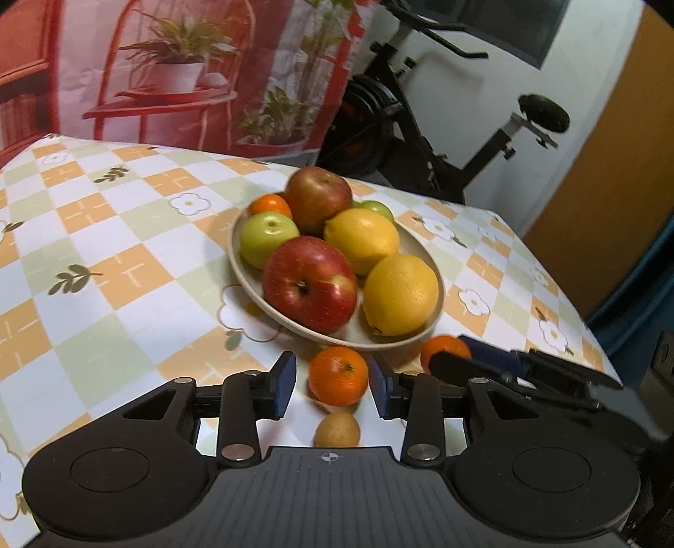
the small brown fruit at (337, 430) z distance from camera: 6.3 inches
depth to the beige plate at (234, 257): 8.9 inches
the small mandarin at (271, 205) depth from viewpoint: 10.5 inches
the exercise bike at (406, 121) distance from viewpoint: 44.3 inches
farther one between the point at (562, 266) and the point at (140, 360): The point at (562, 266)
